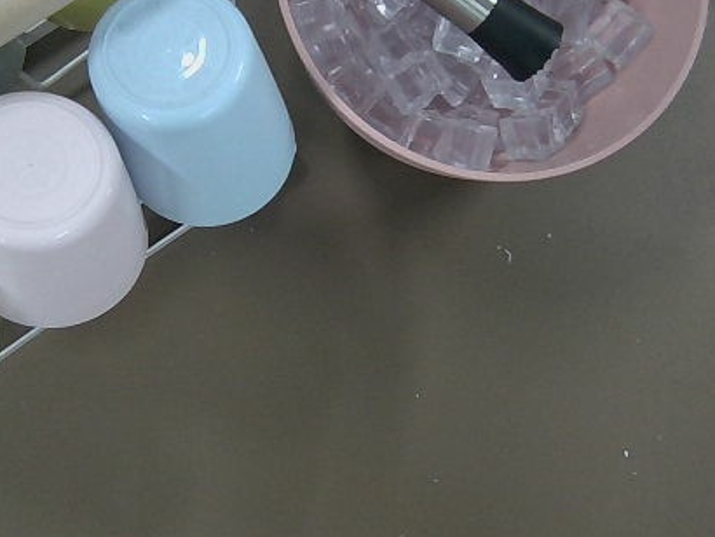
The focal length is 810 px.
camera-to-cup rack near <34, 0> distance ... 25.4 centimetres
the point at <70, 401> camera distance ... 40.8 centimetres
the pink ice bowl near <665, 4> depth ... 39.7 centimetres
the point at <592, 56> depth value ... 41.4 centimetres
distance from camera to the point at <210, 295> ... 42.3 centimetres
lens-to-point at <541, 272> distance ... 45.0 centimetres
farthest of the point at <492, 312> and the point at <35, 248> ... the point at <492, 312>
